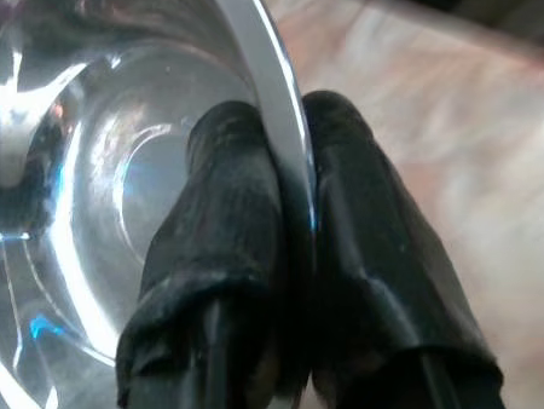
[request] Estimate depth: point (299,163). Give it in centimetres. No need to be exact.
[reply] From where the picture was taken, point (299,163) is about 7 centimetres away.
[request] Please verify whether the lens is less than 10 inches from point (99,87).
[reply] Yes.
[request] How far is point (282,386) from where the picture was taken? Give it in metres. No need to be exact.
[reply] From the lens, point (282,386) is about 0.07 metres away.
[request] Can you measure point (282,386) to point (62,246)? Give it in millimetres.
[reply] A straight line from point (282,386) to point (62,246) would be 108 millimetres long.
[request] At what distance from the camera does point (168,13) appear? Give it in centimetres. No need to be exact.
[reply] The range from the camera to point (168,13) is 12 centimetres.
